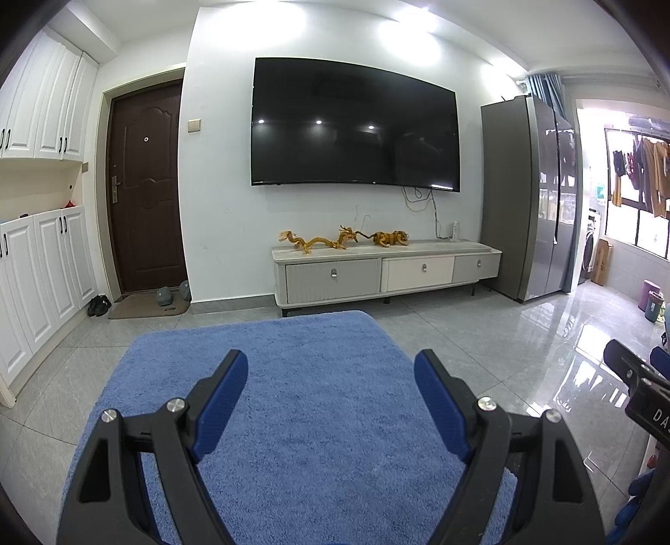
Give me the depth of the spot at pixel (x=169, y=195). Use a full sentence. The distance from the camera to the spot at pixel (x=169, y=195) is 1.807 m.
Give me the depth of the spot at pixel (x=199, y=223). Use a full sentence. The distance from the camera to the spot at pixel (x=199, y=223) is 1.448 m.
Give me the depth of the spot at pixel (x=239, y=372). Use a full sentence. The distance from the camera to the spot at pixel (x=239, y=372) is 0.103 m.
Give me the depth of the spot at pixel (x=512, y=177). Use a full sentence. The distance from the camera to the spot at pixel (x=512, y=177) is 1.589 m.
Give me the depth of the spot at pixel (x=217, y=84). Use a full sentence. The distance from the camera to the spot at pixel (x=217, y=84) is 1.165 m.
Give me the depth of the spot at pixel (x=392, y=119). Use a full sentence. The distance from the camera to the spot at pixel (x=392, y=119) is 1.479 m.
